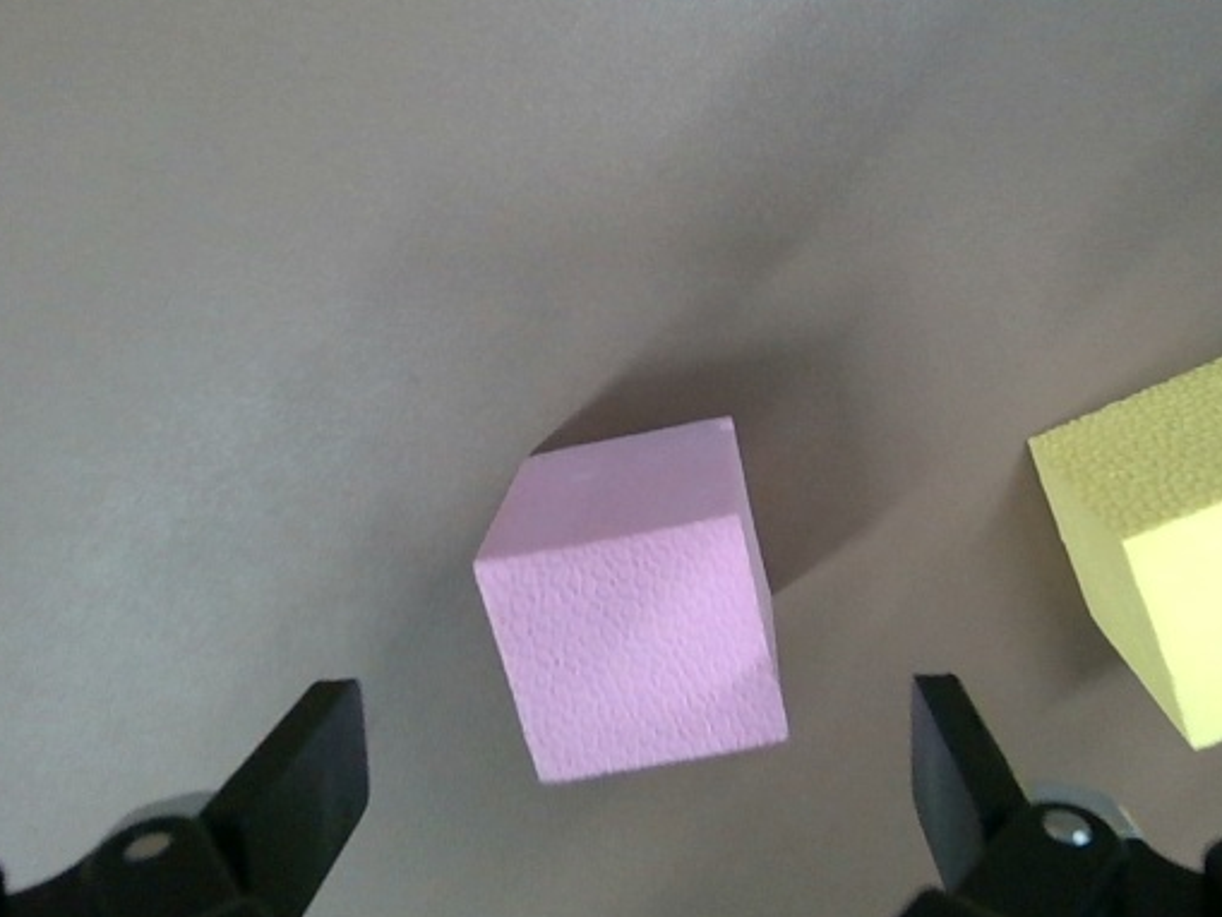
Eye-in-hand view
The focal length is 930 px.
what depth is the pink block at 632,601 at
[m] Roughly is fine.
0.20 meters
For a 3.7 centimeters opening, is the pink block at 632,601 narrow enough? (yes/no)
no
